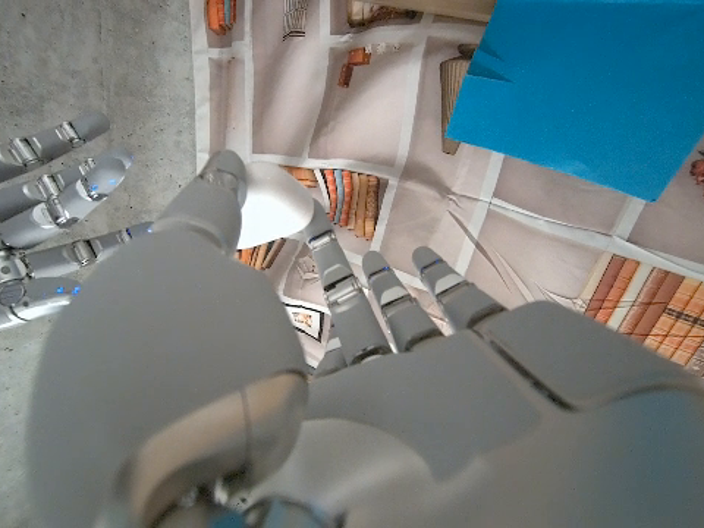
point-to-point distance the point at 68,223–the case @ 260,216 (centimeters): 17.2
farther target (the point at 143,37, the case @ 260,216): point at 143,37
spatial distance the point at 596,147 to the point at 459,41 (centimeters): 23.8
